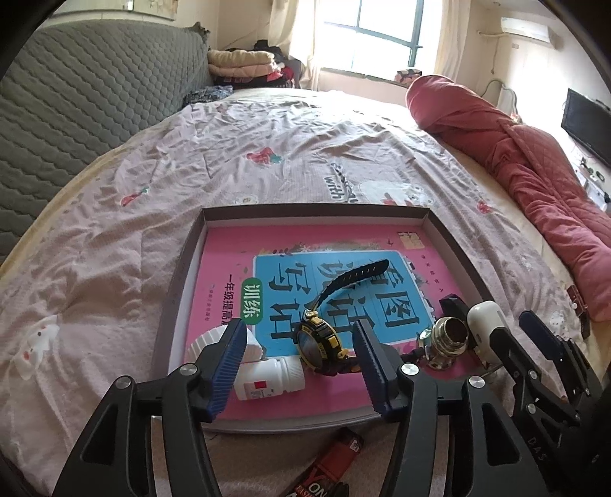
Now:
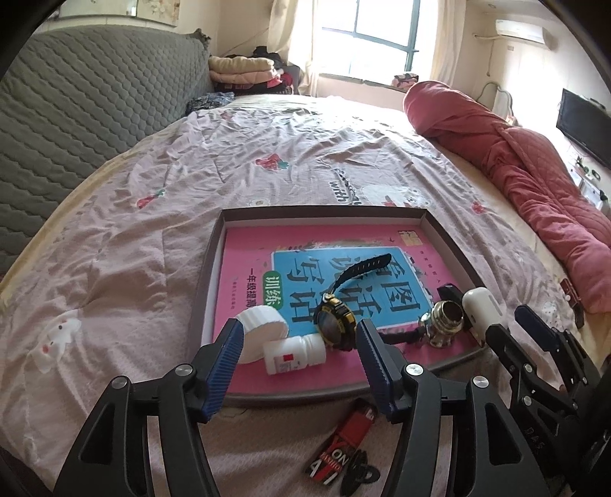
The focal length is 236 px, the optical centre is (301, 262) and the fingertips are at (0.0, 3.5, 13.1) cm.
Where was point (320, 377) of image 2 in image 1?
[297, 406]
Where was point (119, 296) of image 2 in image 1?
[96, 302]
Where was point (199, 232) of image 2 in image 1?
[179, 233]
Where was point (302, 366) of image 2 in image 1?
[277, 393]
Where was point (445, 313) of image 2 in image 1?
[447, 332]
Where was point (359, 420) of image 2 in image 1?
[342, 452]
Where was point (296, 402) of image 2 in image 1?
[267, 435]
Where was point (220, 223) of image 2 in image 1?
[199, 223]
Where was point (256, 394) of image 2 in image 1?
[227, 419]
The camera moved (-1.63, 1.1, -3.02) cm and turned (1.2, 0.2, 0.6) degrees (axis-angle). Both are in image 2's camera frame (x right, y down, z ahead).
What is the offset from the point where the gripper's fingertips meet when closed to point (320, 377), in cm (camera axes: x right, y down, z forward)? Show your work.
Match in image 1: (297, 406)
Lens distortion: too large to triangulate
Depth by eye ≈ 17.6 cm
Right of the camera ≈ 1.5 cm
Down from the camera ≈ 9.4 cm
Offset = (right, down, depth) − fingertips = (1.5, 9.4, 17.6) − (0.0, 3.5, 13.1) = (1.5, 5.9, 4.5) cm
Between the fingers? no
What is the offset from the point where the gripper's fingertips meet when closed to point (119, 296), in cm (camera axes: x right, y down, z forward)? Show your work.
Match in image 1: (96, 302)
Lens distortion: too large to triangulate
Depth by eye ≈ 20.9 cm
Right of the camera ≈ -20.9 cm
Down from the camera ≈ 4.0 cm
Offset = (right, down, depth) − fingertips = (-20.9, 4.0, 20.9) − (0.0, 3.5, 13.1) = (-20.9, 0.5, 7.8) cm
Between the fingers? no
